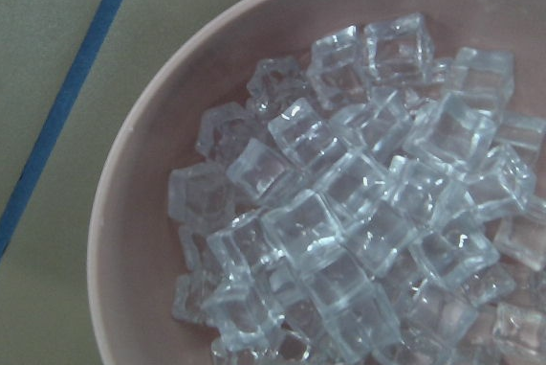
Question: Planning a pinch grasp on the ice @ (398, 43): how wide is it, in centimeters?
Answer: about 2.6 centimeters

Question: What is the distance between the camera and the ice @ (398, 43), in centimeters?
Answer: about 17.6 centimeters

